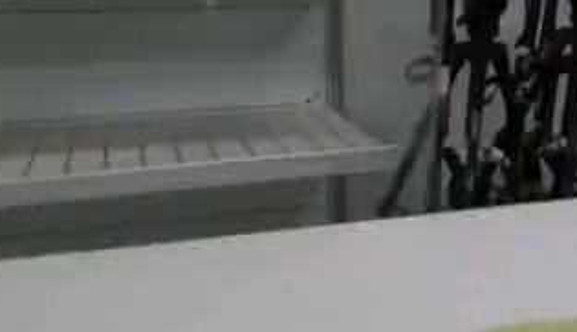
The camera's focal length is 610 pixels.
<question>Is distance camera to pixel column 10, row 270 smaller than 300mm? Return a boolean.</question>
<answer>false</answer>
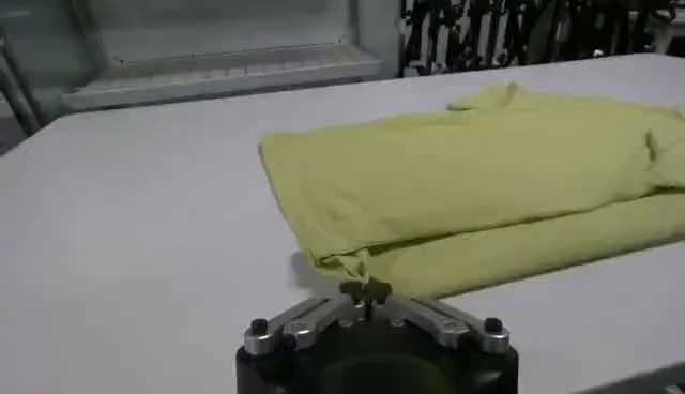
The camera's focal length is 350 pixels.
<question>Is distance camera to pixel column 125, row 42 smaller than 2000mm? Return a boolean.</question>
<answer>true</answer>
